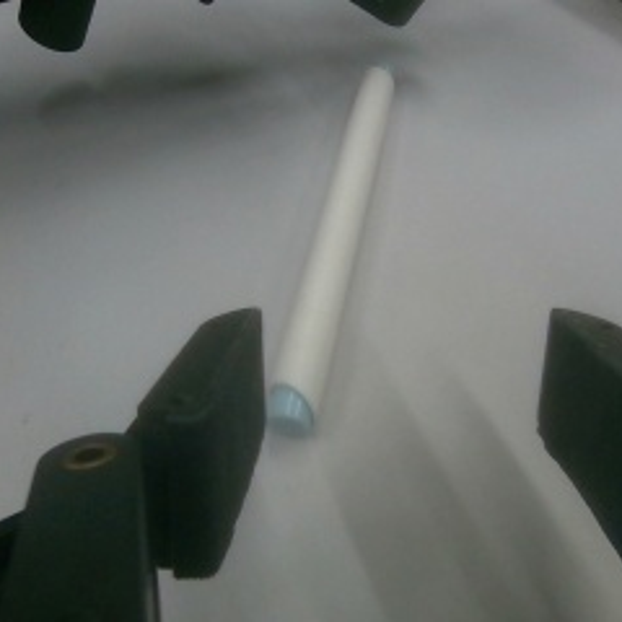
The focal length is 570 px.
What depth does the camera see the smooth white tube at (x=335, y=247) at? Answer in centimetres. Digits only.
15.4
